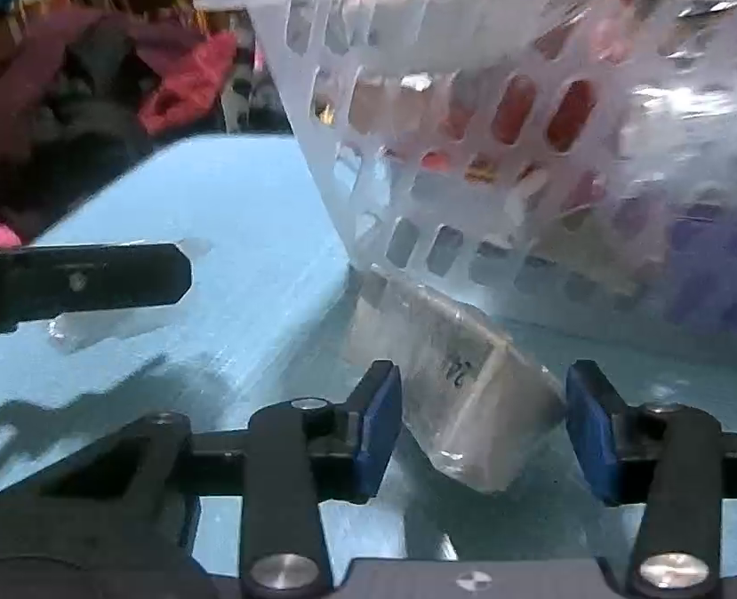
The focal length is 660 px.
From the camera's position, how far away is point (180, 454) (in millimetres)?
91

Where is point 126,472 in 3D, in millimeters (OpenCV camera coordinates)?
(-34, 25, 87)

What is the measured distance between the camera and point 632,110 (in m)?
0.153

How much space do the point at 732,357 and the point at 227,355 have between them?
174mm

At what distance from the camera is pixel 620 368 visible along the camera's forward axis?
19.9 cm

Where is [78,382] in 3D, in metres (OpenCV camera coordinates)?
(-0.117, 0.035, 0.247)

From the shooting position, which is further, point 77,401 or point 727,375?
point 77,401

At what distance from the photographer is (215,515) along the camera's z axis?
0.172 meters

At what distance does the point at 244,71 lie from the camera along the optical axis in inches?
43.23

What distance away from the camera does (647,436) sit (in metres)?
0.096

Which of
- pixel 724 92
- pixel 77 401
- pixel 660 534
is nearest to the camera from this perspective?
pixel 660 534

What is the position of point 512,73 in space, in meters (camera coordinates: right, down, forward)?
(0.037, -0.060, 0.165)

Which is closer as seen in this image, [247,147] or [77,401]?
[77,401]

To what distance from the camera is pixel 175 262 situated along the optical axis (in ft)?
0.592

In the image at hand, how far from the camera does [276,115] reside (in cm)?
121.9

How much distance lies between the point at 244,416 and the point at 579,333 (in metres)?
0.116

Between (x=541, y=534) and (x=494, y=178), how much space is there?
10.5 cm

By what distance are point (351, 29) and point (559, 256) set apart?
0.095 metres

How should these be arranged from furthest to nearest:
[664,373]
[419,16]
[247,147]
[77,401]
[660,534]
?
[247,147] → [77,401] → [664,373] → [419,16] → [660,534]

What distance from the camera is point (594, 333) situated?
214mm

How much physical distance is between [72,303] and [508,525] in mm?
123

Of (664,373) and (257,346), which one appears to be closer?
(664,373)

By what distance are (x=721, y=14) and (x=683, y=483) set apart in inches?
4.13
